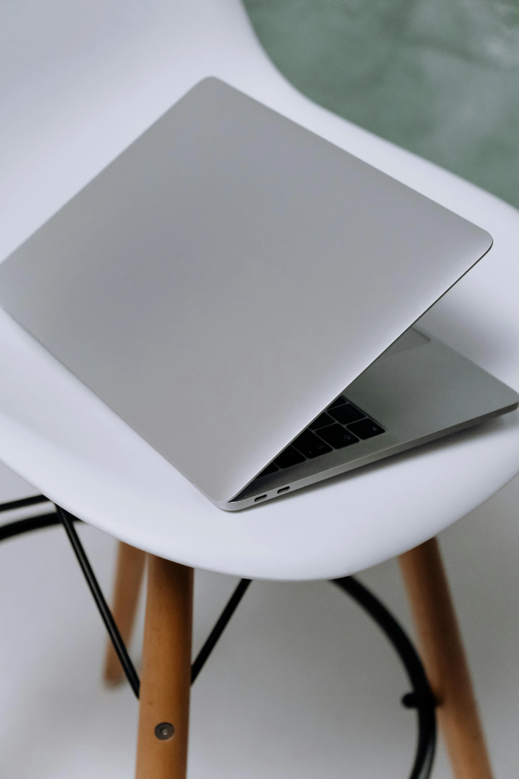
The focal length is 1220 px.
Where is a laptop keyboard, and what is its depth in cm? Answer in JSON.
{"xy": [328, 434], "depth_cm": 75.1}
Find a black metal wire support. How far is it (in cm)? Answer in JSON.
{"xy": [99, 601], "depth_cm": 94.5}
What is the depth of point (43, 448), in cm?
73.3
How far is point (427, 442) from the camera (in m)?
0.758
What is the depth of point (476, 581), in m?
1.291
